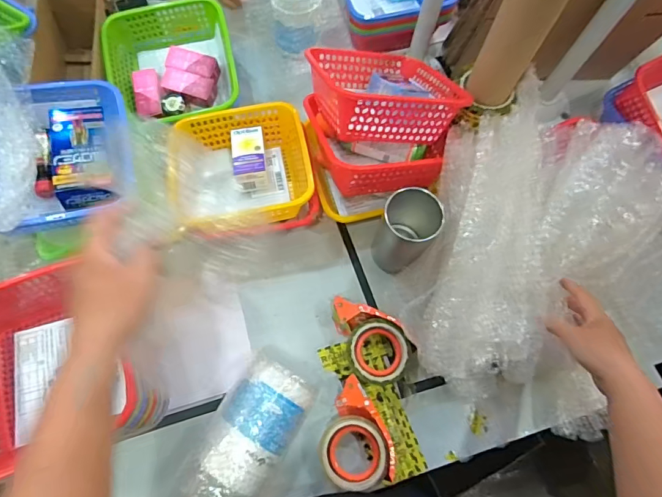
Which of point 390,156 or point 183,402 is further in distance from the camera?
point 390,156

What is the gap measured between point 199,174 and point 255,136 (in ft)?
0.389

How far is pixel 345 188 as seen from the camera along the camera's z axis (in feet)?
2.254

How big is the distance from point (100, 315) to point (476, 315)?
456 mm

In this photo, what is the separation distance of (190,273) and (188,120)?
0.268 metres

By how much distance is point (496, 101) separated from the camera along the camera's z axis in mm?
672

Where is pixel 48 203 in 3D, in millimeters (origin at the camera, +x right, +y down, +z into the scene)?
(-403, -64, 578)

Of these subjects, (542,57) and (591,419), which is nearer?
(591,419)

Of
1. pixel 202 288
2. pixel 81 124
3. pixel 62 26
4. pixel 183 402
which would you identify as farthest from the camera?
pixel 62 26

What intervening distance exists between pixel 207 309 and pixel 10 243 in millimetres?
342

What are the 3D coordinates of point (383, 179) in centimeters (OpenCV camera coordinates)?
(8.2, -10.9, 67.2)

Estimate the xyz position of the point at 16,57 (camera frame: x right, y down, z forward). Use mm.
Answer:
(-448, -272, 564)

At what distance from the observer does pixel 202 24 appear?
2.692 feet

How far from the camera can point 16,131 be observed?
22.25 inches

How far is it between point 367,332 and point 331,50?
481mm

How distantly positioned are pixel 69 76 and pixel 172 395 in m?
0.717

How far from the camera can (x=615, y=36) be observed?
887 mm

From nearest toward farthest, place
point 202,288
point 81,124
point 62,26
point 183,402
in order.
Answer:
1. point 81,124
2. point 183,402
3. point 202,288
4. point 62,26

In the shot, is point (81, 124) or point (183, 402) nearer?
point (81, 124)

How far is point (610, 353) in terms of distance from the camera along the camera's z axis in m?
0.520

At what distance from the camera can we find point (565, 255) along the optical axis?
0.612 metres

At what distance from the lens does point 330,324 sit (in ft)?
2.488

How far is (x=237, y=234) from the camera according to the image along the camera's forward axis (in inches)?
29.77
